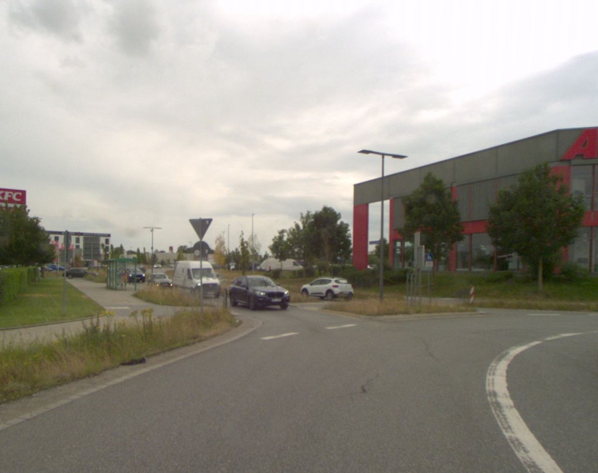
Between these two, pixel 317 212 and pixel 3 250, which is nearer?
pixel 3 250

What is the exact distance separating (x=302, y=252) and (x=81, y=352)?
41659 millimetres

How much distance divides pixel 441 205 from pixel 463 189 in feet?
29.4

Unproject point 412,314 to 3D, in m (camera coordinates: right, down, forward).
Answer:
(4.24, 3.09, 16.99)

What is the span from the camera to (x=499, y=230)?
30.4 meters

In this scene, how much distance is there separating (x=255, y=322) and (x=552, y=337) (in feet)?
29.1

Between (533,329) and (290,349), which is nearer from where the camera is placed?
(290,349)

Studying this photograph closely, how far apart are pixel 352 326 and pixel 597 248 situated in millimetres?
29823

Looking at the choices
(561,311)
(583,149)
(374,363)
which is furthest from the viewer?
(583,149)

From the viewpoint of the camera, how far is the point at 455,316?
17.6m

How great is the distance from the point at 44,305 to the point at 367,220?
40.2 meters

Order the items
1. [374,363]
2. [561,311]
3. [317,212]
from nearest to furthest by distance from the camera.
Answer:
[374,363] < [561,311] < [317,212]

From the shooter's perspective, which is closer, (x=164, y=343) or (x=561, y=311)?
(x=164, y=343)

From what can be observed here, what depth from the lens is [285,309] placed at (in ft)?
69.8

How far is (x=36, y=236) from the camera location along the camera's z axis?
30753 millimetres

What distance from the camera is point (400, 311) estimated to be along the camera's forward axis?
17.0 meters

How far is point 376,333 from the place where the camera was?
12.2 metres

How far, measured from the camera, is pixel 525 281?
32.9 meters

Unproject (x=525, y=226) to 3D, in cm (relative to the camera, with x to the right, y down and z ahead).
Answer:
(1331, -45, 2799)

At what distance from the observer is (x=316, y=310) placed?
2047cm

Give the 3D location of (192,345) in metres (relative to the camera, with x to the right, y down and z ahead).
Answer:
(-2.56, 2.58, 9.55)

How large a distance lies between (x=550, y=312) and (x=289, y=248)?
3192 centimetres

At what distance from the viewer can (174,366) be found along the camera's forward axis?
717cm
